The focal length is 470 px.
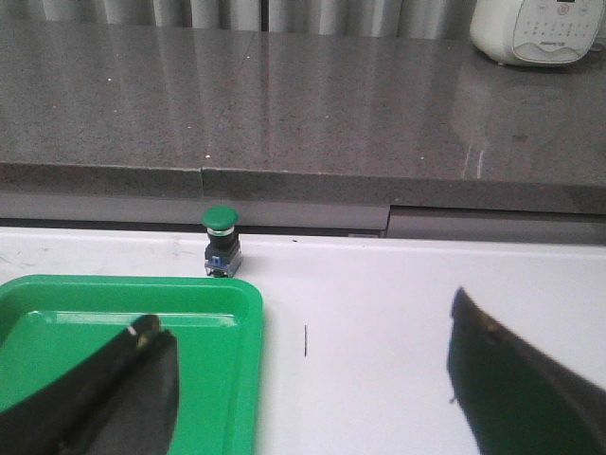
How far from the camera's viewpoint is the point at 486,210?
57.5cm

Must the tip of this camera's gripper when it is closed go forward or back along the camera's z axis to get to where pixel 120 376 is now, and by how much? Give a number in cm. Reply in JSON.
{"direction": "back", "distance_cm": 2.9}

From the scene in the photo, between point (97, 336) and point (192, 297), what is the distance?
9.3 centimetres

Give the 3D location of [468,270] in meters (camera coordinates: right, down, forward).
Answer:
(0.194, 0.062, 0.542)

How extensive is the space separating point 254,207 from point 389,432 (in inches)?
11.65

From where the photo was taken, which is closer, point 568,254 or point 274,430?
point 274,430

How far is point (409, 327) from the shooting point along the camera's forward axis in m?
0.468

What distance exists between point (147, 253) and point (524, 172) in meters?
0.451

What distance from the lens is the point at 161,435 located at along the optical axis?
0.356 feet

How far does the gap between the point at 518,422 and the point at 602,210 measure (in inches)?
22.32

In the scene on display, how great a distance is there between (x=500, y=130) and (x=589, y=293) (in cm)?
24.5

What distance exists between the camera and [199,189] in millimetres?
539

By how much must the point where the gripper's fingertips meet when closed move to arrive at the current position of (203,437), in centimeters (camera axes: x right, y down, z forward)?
(-7.9, 14.0, 25.1)

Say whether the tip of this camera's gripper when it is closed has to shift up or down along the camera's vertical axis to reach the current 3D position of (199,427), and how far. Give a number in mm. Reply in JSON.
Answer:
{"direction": "down", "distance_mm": 135}

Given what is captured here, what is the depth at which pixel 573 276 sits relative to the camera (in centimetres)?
54.0

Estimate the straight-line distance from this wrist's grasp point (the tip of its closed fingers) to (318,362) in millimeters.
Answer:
330

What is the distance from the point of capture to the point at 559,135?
2.102 ft

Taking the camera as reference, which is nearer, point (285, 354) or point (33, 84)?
point (285, 354)

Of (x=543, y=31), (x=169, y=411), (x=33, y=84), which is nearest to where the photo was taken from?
(x=169, y=411)

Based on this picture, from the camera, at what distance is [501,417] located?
8.9 cm

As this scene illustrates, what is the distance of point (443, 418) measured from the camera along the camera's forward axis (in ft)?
1.279

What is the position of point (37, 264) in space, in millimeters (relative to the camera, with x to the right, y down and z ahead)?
(-293, 54, 524)

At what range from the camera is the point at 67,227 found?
586 millimetres

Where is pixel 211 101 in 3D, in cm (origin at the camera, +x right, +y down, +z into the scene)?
(-13.0, -16.8, 68.7)

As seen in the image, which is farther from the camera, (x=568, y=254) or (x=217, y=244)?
(x=568, y=254)

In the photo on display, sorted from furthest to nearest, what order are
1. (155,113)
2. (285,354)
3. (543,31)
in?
(543,31) → (155,113) → (285,354)

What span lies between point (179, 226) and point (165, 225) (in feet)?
0.058
